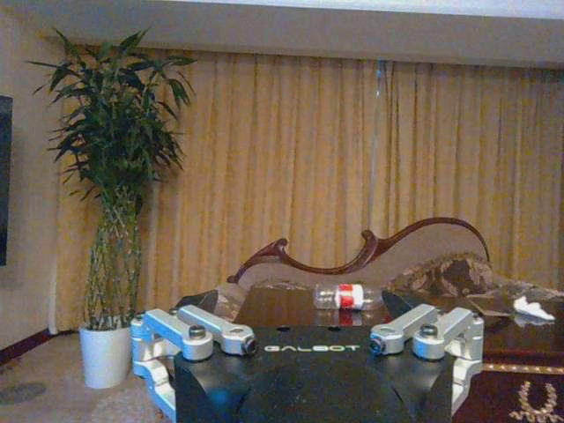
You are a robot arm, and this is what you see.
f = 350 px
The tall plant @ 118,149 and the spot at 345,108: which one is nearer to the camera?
The tall plant @ 118,149

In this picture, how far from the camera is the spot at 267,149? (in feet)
9.1 feet

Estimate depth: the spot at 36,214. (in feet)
8.3 feet

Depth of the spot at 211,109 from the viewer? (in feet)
9.1 feet

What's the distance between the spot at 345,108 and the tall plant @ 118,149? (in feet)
5.6 feet

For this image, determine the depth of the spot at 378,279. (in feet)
7.1 feet

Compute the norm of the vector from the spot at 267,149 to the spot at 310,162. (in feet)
1.2 feet

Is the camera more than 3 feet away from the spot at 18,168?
Yes

